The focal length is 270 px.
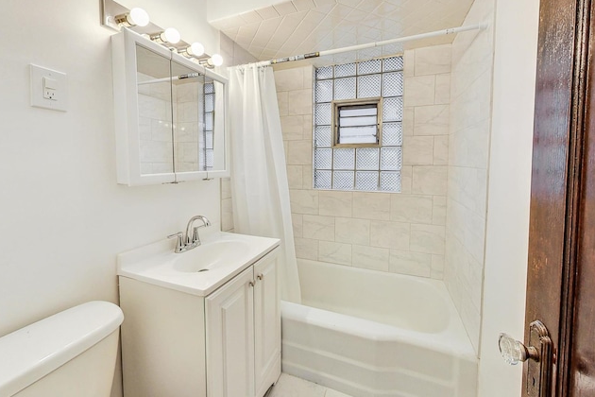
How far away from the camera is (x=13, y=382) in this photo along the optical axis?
692 mm

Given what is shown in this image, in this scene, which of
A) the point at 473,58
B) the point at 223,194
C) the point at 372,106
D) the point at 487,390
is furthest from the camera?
the point at 372,106

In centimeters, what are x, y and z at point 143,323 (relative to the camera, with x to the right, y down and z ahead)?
(-67, 54, 116)

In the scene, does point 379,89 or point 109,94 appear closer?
point 109,94

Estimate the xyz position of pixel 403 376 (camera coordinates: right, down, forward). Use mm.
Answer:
(576, 965, 1458)

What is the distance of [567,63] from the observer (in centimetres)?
42

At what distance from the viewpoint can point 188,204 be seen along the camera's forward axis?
1633 mm

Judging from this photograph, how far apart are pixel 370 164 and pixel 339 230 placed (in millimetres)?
643

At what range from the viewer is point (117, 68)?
1159 millimetres

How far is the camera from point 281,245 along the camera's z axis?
78.9 inches

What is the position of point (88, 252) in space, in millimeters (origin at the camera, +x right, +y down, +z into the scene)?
(-869, 225, 1116)

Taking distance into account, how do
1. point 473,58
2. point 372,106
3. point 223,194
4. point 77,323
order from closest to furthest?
point 77,323 → point 473,58 → point 223,194 → point 372,106

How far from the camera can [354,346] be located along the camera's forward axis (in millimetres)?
1520

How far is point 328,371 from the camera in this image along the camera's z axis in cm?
161

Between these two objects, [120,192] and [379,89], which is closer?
[120,192]

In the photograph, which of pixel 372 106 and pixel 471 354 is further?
pixel 372 106

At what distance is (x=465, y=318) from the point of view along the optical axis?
1.55 m

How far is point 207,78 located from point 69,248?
3.76ft

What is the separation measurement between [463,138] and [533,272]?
4.50 ft

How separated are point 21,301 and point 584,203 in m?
1.50

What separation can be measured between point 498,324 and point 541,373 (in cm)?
66

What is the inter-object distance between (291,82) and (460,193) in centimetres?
169

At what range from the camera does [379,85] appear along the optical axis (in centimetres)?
229
